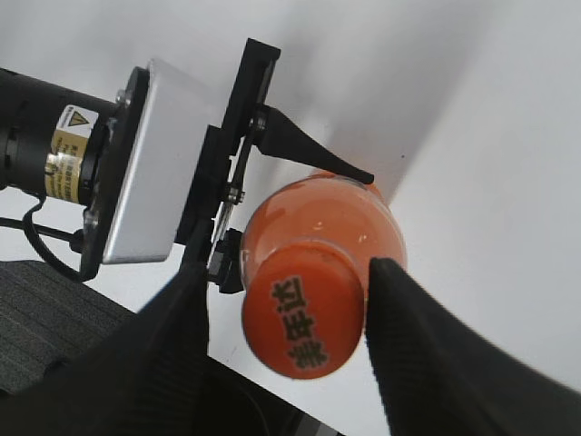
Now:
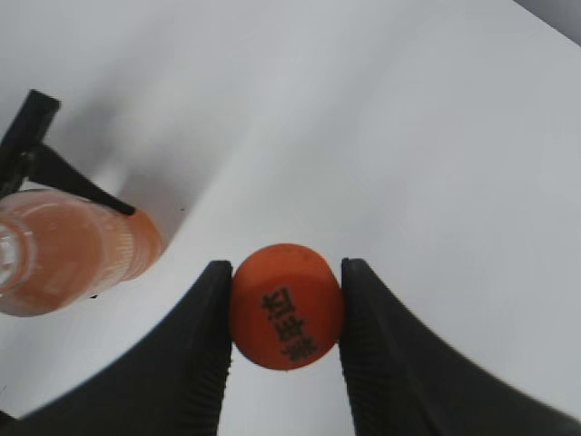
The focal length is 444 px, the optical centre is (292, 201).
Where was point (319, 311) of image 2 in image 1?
moved
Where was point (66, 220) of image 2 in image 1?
[361, 213]
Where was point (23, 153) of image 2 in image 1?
[251, 121]
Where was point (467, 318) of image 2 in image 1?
out of view
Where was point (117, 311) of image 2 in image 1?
hidden
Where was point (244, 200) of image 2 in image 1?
[480, 143]
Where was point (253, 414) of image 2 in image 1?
hidden
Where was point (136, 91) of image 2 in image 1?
[334, 22]
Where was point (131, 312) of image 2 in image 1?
hidden
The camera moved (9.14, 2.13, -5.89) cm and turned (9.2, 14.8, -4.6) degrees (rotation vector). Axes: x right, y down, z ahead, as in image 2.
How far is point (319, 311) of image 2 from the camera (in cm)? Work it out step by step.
Match in image 1: it moved, so can't triangulate
Estimated depth ≈ 10.7 cm
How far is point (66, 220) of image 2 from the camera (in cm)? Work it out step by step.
Match in image 1: (361, 213)
Lens distortion: small
Corrected for the turn = (361, 213) rotated by (-9.2, -14.8, 4.6) degrees = (242, 286)
Parallax in x = 242 - 66 = 176 px
Pixels from centre = 242 - 292 = -50 px
Depth = (focal length × move right - pixels from centre × move ahead) / parallax = (444 × 9.14 - (-50) × (-5.89)) / 176 = (4058.16 - 294.5) / 176 = 3763.66 / 176 = 21.4 cm
